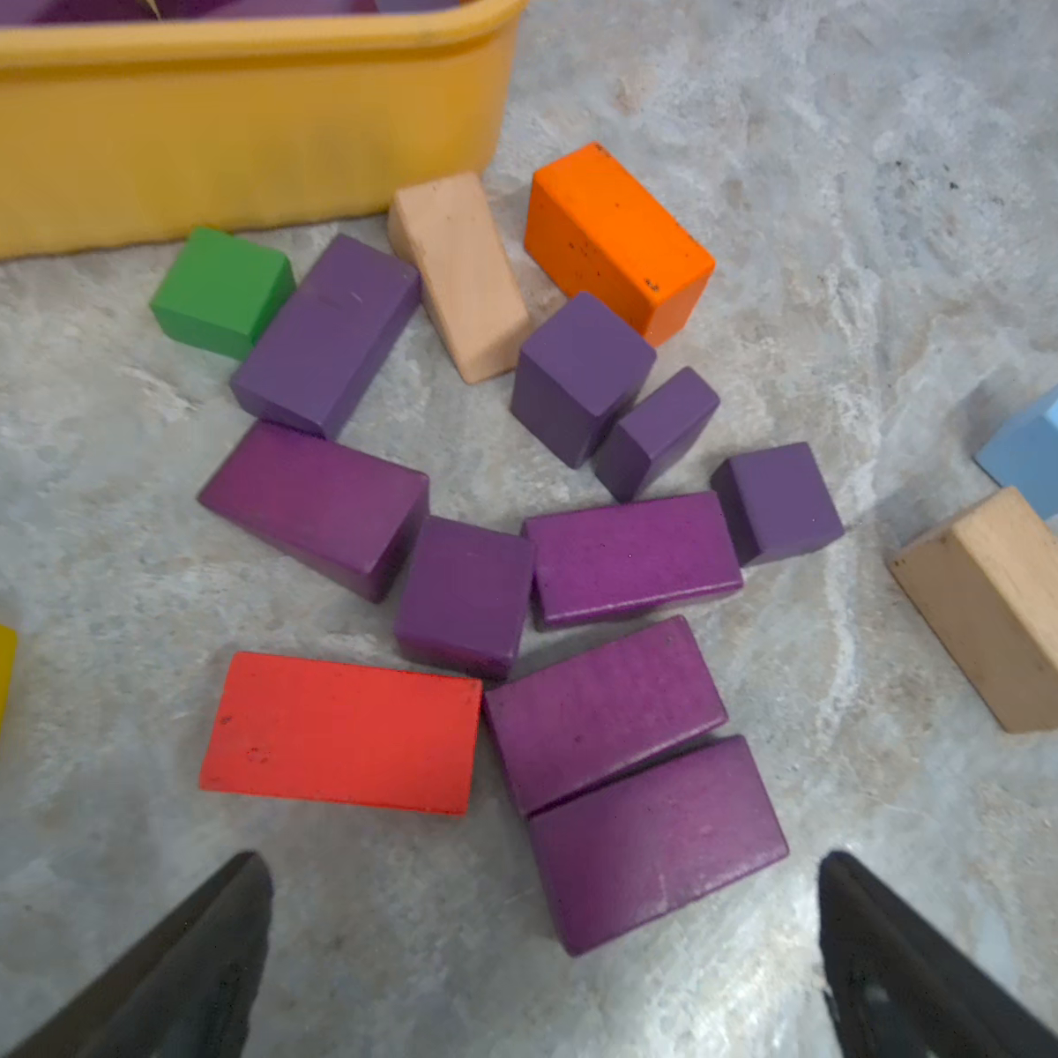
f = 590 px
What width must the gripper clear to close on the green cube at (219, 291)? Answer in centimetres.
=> About 3.4 centimetres.
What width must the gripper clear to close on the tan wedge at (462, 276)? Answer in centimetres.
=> About 3.1 centimetres.
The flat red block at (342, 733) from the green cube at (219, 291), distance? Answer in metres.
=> About 0.135 metres.
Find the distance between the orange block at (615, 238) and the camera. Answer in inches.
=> About 7.7 inches.
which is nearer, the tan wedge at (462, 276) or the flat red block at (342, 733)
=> The flat red block.
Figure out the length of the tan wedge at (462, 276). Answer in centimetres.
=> About 6.9 centimetres.
